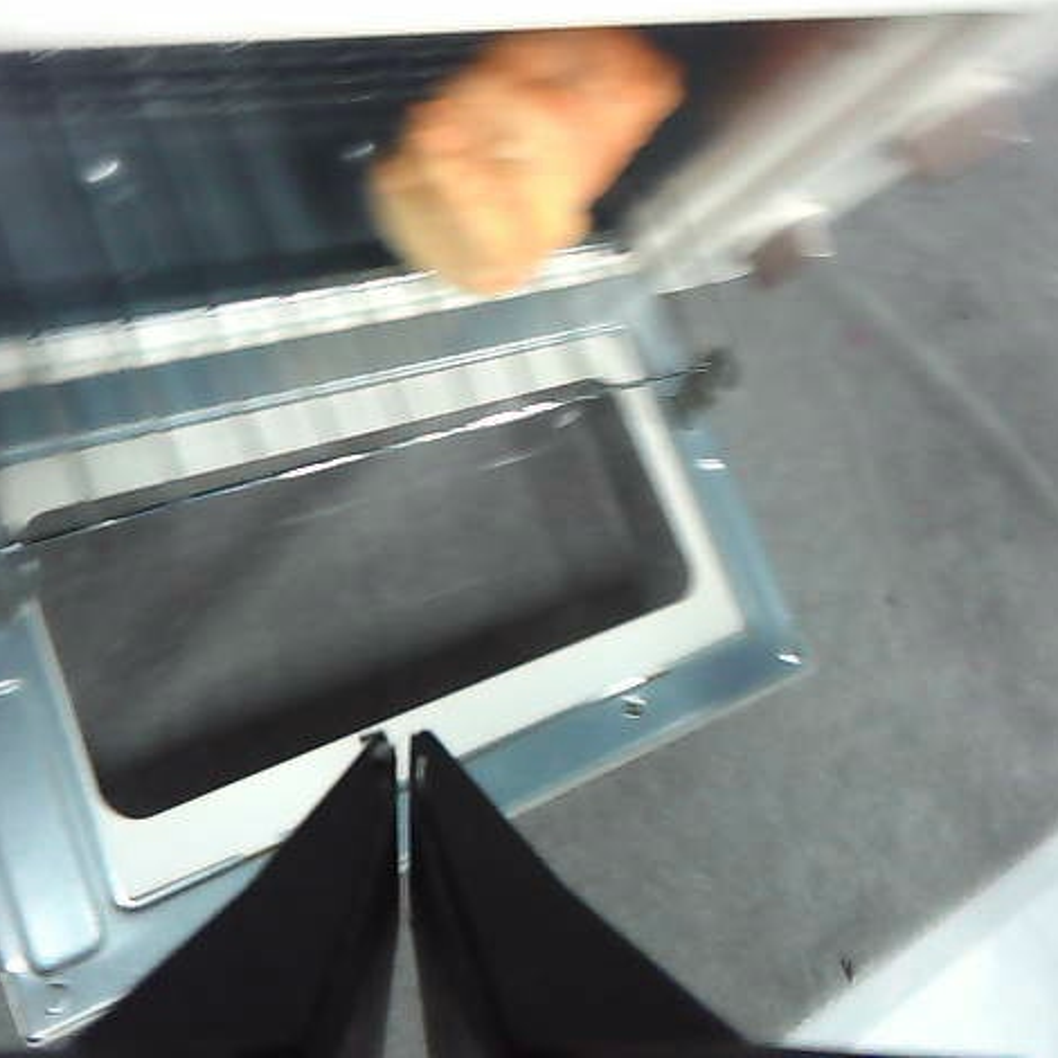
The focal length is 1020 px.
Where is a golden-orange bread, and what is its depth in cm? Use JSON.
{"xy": [494, 174], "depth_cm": 29.1}
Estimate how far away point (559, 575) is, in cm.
39.5
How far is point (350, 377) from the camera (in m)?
0.357
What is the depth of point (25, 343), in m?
0.301
